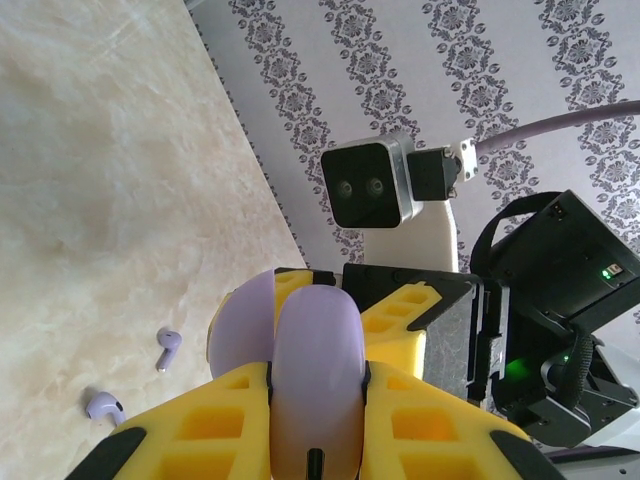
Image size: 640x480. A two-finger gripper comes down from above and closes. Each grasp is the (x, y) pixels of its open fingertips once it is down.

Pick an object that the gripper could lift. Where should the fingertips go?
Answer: [[89, 359], [110, 457]]

